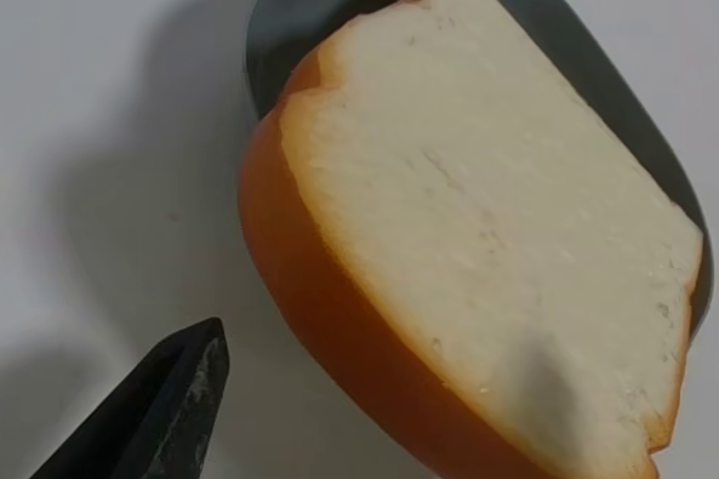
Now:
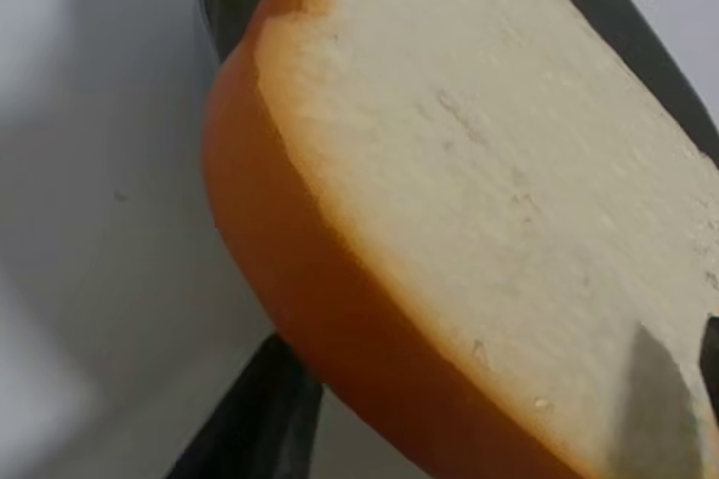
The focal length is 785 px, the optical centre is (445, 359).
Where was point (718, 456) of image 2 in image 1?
[643, 445]
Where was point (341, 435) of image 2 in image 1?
[339, 423]
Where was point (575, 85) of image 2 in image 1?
[550, 144]
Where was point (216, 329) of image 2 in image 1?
[242, 330]
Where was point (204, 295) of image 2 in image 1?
[234, 302]
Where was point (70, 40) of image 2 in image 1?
[142, 97]
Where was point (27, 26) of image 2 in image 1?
[109, 85]
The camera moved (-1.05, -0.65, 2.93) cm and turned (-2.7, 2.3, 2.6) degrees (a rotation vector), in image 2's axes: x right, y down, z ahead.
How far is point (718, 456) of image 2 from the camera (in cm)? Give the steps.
Match in image 1: (643, 445)
Lens distortion: small
Corrected for the turn = (643, 445) rotated by (2.7, -2.3, -2.6) degrees = (612, 399)
Parallax in x = 612 − 718 = -106 px
Pixels from centre = 612 − 445 = 167 px
Depth = (focal length × move right − pixels from centre × move ahead) ÷ parallax = (785 × (-1.05) − 167 × 2.93) ÷ (-106) = (-824.25 − 489.31) ÷ (-106) = -1313.56 ÷ (-106) = 12.4 cm
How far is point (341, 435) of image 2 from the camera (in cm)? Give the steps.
Match in image 1: (339, 423)
Lens distortion: small
Corrected for the turn = (339, 423) rotated by (2.7, -2.3, -2.6) degrees = (309, 392)
Parallax in y = 392 − 435 = -43 px
Pixels from centre = 392 − 359 = 33 px
Depth = (focal length × move down − pixels from centre × move ahead) ÷ parallax = (785 × (-0.65) − 33 × 2.93) ÷ (-43) = (-510.25 − 96.69) ÷ (-43) = -606.94 ÷ (-43) = 14.1 cm
